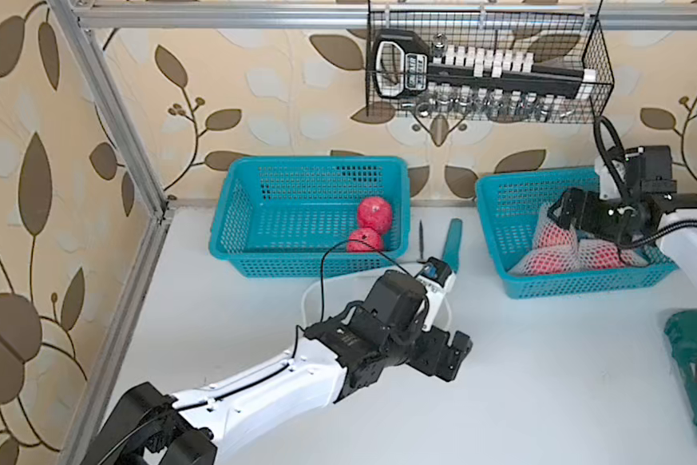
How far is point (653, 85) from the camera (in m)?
1.046
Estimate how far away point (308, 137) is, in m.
1.139
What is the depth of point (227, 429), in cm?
48.1
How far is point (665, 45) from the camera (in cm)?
98.8
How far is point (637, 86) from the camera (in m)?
1.052
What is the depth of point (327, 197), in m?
1.219
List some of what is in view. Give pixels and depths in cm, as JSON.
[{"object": "back black wire basket", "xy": [468, 54], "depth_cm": 82.9}, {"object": "black white tool set", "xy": [405, 64], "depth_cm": 85.1}]
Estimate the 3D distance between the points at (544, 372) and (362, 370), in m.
0.456
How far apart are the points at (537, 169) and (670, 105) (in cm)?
26.5
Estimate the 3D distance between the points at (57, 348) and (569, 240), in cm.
88.7
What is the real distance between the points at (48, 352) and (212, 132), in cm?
48.5
